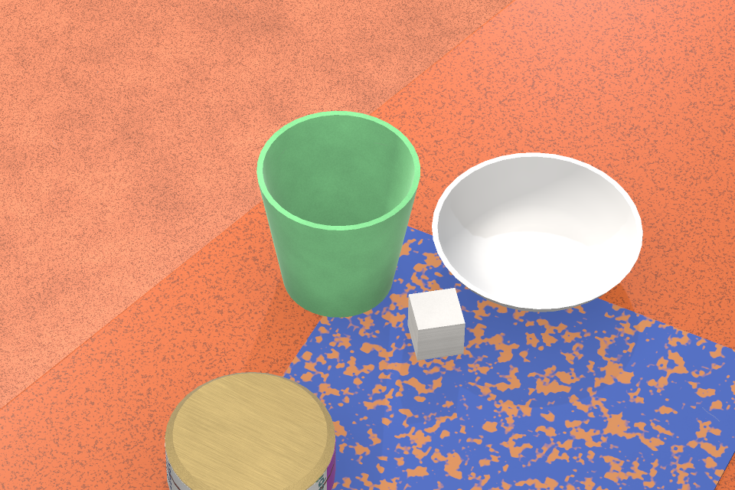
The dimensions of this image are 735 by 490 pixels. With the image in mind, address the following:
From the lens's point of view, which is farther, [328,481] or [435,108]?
[435,108]

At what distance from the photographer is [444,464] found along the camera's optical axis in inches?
62.90

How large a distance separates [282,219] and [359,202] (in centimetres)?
8.6

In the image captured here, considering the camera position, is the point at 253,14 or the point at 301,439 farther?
the point at 253,14

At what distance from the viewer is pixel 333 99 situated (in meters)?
3.031

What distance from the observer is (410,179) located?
64.17 inches

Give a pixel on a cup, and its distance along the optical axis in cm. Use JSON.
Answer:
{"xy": [338, 191], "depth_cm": 167.8}

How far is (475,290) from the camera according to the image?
164.1 cm

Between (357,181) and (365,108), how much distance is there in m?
1.355

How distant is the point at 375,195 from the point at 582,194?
0.382ft

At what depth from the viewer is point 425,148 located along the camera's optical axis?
1.747 meters

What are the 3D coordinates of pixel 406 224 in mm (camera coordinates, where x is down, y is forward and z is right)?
(-10, 1629, 20)

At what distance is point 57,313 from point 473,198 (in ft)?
3.937

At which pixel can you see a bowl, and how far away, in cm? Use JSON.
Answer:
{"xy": [537, 231], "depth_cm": 169.9}

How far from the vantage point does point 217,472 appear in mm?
1549

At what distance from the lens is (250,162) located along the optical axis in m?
2.975

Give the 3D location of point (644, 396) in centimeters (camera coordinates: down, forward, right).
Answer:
(7.9, 162.8, 14.3)

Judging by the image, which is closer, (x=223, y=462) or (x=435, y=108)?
(x=223, y=462)

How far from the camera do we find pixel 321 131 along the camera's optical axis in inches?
65.01
